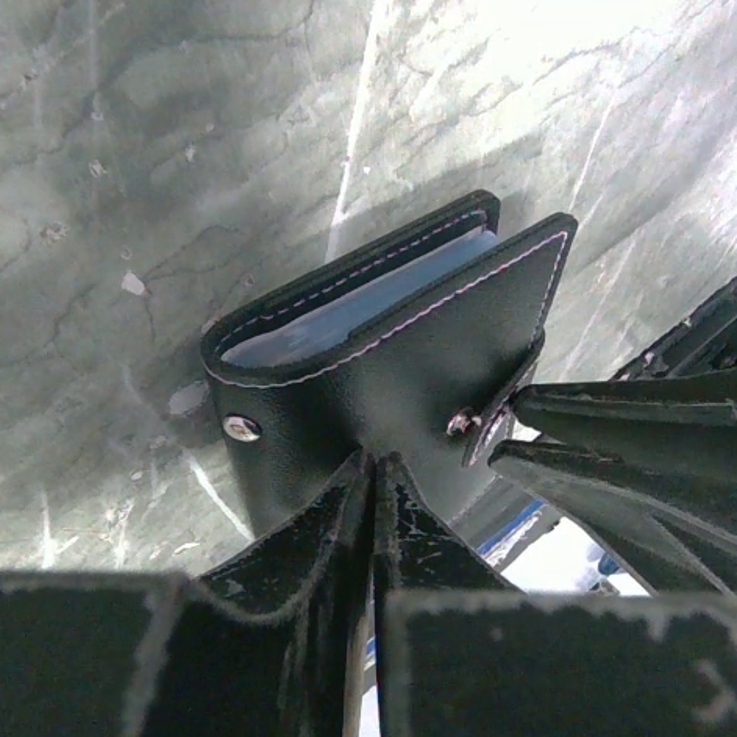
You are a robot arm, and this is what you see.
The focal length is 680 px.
how far from the black bifold card holder seen at (378, 358) are the gripper tips right now
Measure in inches. 1.5 in
